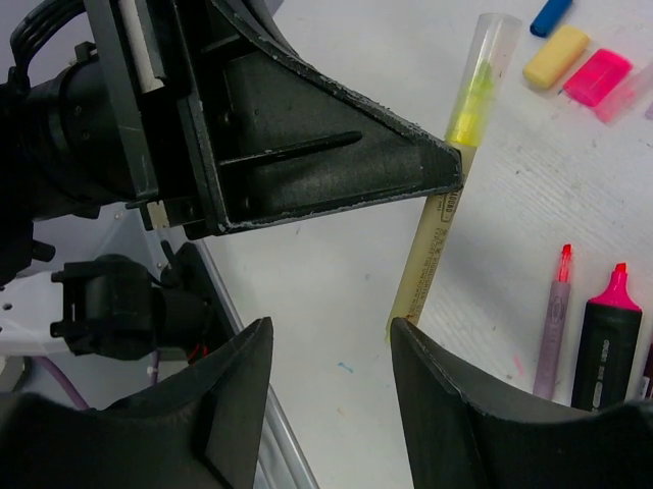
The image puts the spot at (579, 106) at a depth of 11 inches.
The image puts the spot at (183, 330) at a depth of 16 inches.
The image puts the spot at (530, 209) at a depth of 11 inches.
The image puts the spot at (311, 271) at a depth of 15 inches.
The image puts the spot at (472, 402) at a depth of 3 inches.
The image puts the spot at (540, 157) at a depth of 11 inches.
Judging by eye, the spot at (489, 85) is 5 inches from the camera.
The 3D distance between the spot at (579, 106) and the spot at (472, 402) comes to 11 inches.
